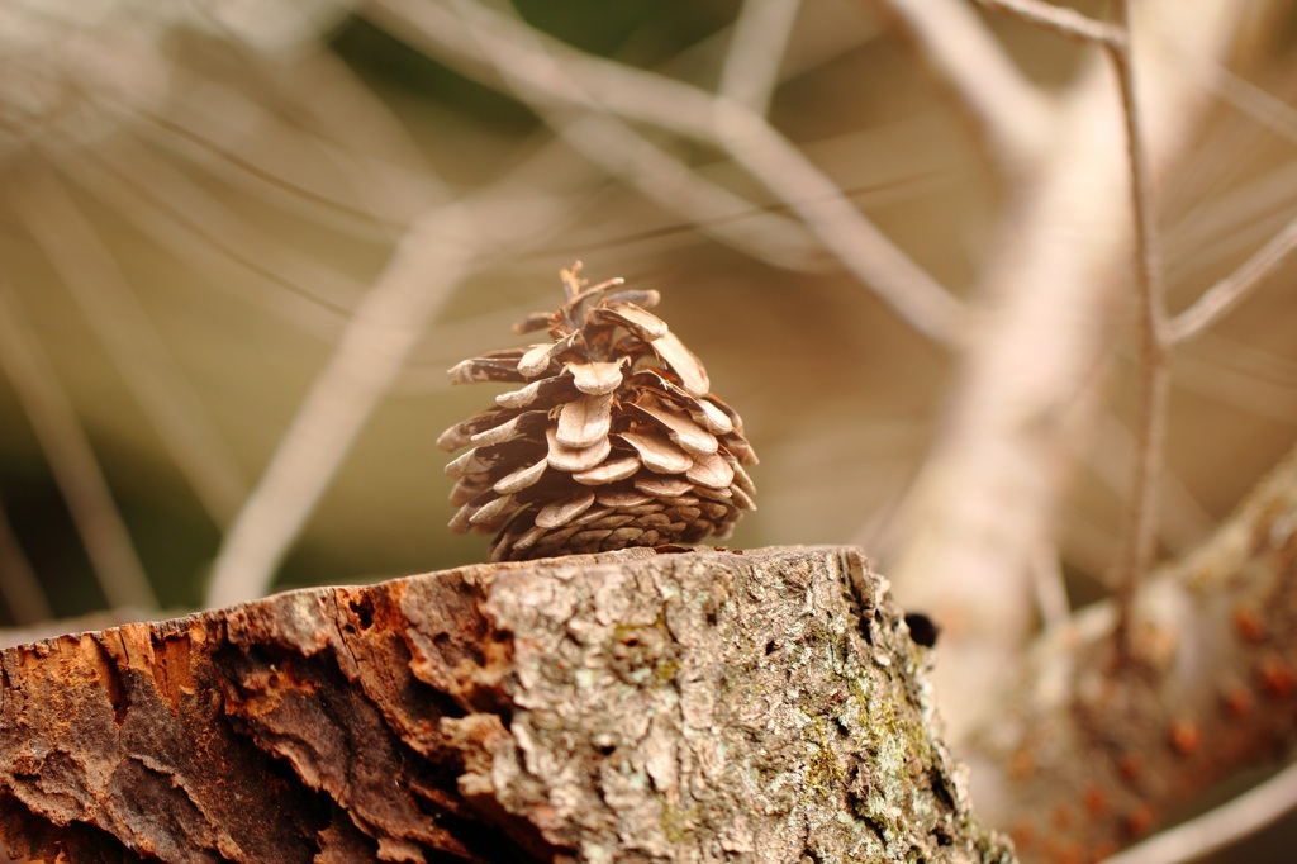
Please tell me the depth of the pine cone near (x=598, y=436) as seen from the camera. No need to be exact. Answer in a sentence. From the look of it, the pine cone near (x=598, y=436) is 232 mm from the camera.
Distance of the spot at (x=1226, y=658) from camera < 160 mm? nope
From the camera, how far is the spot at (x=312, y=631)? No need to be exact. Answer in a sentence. The estimated depth of the spot at (x=312, y=631) from the camera is 223 mm.
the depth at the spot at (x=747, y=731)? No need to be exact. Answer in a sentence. The photo places the spot at (x=747, y=731) at a depth of 221 mm.
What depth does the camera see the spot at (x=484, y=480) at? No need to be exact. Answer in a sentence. In camera coordinates, the spot at (x=484, y=480) has a depth of 242 mm.
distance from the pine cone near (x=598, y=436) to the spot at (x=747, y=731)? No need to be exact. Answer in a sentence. The straight-line distance between the pine cone near (x=598, y=436) and the spot at (x=747, y=731) is 52 mm.
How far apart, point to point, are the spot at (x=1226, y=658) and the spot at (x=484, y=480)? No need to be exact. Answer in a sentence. The segment joining the spot at (x=1226, y=658) and the spot at (x=484, y=480) has a length of 190 mm.
